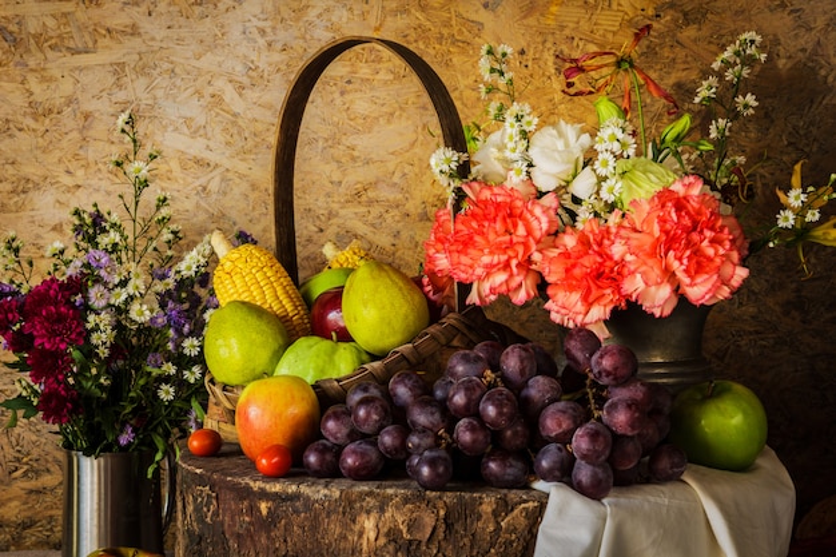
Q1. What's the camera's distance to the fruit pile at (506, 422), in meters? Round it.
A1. Looks like 1.02 m.

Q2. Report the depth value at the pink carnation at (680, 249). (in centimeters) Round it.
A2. 106 cm.

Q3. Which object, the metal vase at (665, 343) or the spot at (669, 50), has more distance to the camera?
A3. That's the spot at (669, 50).

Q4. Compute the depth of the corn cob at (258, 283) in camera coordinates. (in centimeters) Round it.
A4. 125 cm, roughly.

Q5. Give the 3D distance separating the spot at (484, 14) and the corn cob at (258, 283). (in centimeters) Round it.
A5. Approximately 40 cm.

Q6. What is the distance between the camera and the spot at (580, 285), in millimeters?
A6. It's 1088 mm away.

